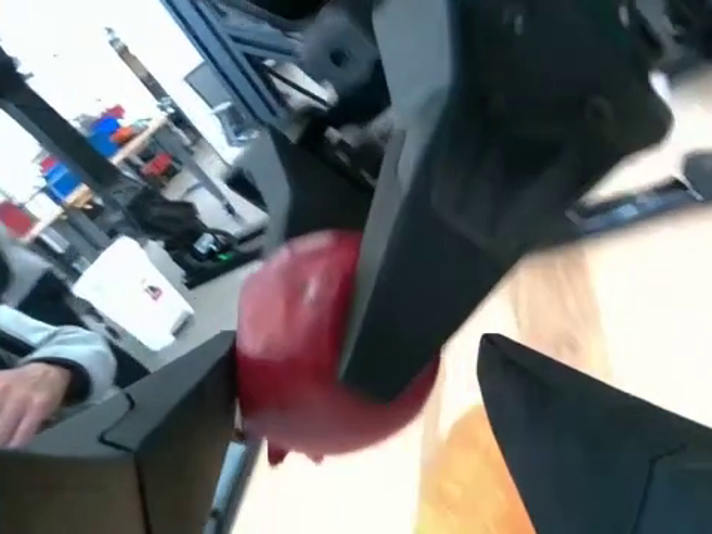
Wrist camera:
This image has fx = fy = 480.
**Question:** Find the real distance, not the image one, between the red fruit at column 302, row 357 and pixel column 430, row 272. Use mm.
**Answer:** 29 mm

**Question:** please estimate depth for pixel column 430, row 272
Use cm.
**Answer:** 9.3 cm

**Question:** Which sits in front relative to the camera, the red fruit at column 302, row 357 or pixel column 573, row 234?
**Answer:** the red fruit at column 302, row 357

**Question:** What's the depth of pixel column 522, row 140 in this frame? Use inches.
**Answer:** 3.8 in

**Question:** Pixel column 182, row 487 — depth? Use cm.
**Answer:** 7.2 cm

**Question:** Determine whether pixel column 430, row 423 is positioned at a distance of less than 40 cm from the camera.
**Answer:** yes

